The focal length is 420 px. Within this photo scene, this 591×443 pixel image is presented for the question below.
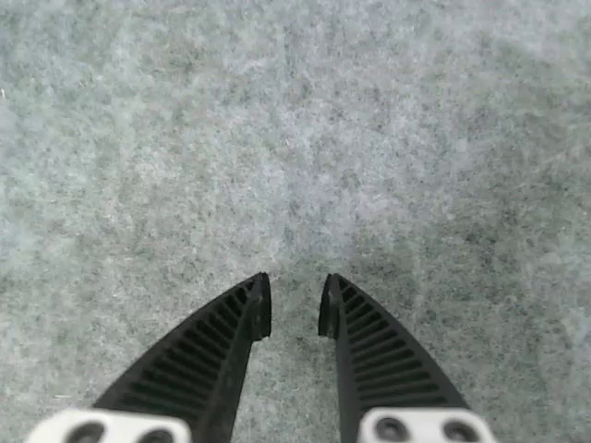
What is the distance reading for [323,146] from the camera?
142 mm

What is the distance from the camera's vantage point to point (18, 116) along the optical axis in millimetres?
147

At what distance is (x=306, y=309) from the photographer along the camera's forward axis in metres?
0.137

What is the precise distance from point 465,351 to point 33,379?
0.459 feet

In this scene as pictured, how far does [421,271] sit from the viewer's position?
13.7 centimetres

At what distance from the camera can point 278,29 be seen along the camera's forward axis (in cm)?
14.6

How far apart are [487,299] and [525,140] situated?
0.054m

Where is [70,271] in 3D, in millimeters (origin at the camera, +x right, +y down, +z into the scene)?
(-73, 19, 140)

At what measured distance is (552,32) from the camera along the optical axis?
14.3cm

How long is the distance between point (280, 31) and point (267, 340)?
105 mm

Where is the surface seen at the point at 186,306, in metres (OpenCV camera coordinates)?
(-0.034, 0.030, 0.138)

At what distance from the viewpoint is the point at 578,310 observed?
0.133 meters

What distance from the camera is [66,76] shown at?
148 mm

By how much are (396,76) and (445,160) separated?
3.3 centimetres

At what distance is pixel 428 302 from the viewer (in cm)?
13.6

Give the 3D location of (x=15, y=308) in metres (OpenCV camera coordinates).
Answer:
(-0.091, 0.031, 0.140)

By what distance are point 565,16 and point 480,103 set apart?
4.4cm

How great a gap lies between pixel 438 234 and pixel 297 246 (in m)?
0.046
